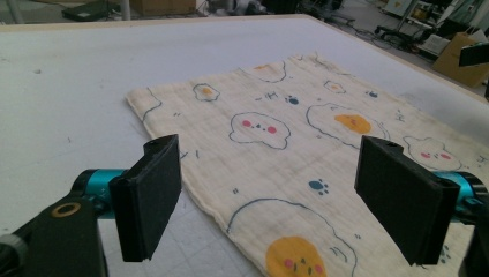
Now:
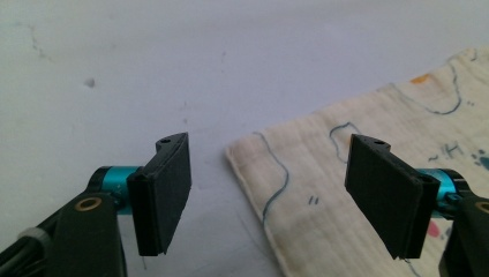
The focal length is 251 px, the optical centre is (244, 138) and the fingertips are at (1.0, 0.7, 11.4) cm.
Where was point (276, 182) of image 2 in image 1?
[154, 106]
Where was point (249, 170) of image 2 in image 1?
[137, 101]
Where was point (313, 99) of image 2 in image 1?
[184, 74]
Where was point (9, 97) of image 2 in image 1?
out of view
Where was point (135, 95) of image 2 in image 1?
[69, 76]
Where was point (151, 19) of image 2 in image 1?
[83, 42]
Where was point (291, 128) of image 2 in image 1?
[167, 86]
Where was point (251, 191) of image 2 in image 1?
[138, 110]
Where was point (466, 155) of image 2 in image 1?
[280, 97]
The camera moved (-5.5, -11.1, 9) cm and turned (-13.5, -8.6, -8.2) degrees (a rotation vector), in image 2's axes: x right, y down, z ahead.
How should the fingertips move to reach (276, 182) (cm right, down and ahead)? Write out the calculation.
In image 1: (154, 106)
Lens distortion: small
Corrected for the turn = (154, 106) rotated by (13.5, 8.6, 8.2) degrees = (200, 35)
Shift in y = 35 - 182 = -147 px
Pixels from centre = 35 - 138 = -103 px
Depth = (focal length * move down - pixels from centre * move ahead) / shift = (251 * (-11.1) - (-103) * 9) / (-147) = (-2786.1 - (-927)) / (-147) = -1859.1 / (-147) = 12.6 cm
Right of the camera = (x - centre x) * depth / focal length = (276 - 244) * 12.6 / 251 = 1.6 cm
Down from the camera = (y - centre y) * depth / focal length = (182 - 138) * 12.6 / 251 = 2.2 cm
Offset = (right, down, depth) - fingertips = (1.6, 2.2, 12.6) - (1.0, 0.7, 11.4) = (0.6, 1.5, 1.2) cm
Between the fingers? no
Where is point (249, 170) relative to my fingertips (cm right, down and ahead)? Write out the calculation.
In image 1: (137, 101)
Lens distortion: small
Corrected for the turn = (137, 101) rotated by (13.5, 8.6, 8.2) degrees = (184, 28)
Shift in y = 28 - 170 = -142 px
Pixels from centre = 28 - 138 = -110 px
Depth = (focal length * move down - pixels from centre * move ahead) / shift = (251 * (-11.1) - (-110) * 9) / (-142) = (-2786.1 - (-990)) / (-142) = -1796.1 / (-142) = 12.6 cm
Right of the camera = (x - centre x) * depth / focal length = (249 - 244) * 12.6 / 251 = 0.3 cm
Down from the camera = (y - centre y) * depth / focal length = (170 - 138) * 12.6 / 251 = 1.6 cm
Offset = (right, down, depth) - fingertips = (0.3, 1.6, 12.6) - (1.0, 0.7, 11.4) = (-0.7, 0.9, 1.2) cm
Between the fingers? maybe
